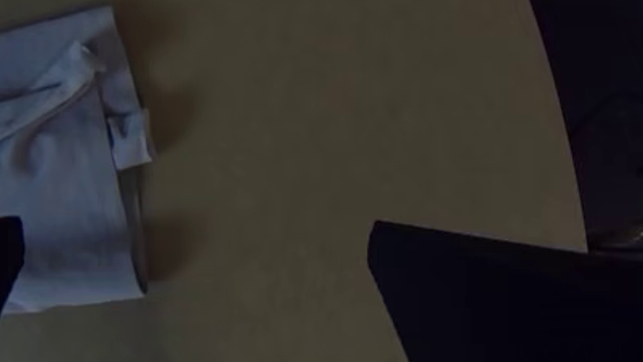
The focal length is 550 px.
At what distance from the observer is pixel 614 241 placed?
58.0 cm

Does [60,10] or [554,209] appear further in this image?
[554,209]

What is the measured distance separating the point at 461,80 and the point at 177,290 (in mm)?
242

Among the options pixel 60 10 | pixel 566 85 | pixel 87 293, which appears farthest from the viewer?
pixel 566 85

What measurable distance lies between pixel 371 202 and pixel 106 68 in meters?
0.194

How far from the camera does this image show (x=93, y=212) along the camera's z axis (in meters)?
0.320

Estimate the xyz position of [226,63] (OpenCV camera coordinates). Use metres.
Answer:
(-0.062, -0.078, 0.355)

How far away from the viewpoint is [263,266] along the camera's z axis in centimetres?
34.3

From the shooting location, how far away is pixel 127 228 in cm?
32.5

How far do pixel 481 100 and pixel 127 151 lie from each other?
250 millimetres

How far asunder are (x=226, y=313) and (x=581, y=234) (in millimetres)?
269

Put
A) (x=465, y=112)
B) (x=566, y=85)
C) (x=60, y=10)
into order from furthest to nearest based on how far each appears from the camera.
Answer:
(x=566, y=85) > (x=465, y=112) > (x=60, y=10)

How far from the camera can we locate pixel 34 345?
304 mm

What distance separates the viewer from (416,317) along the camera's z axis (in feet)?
0.323

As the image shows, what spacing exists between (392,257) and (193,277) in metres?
0.248

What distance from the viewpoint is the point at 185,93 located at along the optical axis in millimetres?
346

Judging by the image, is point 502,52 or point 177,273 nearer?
point 177,273

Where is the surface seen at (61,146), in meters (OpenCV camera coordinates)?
(-0.161, -0.019, 0.317)

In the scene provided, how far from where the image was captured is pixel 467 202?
0.378 metres

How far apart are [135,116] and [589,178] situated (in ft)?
4.618

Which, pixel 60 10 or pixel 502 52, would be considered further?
pixel 502 52

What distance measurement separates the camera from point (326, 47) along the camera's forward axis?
37.1 centimetres

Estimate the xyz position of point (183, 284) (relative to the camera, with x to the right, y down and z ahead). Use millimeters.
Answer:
(-83, 65, 331)
